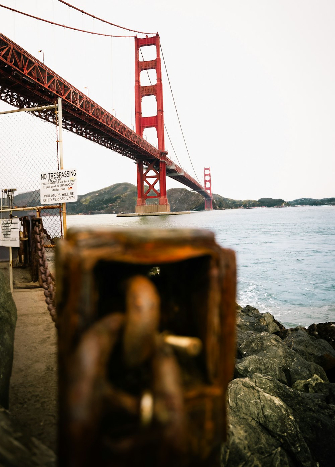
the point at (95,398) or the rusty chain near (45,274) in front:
point at (95,398)
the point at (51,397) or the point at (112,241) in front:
point at (112,241)
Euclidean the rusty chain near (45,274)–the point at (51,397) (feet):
4
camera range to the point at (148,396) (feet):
6
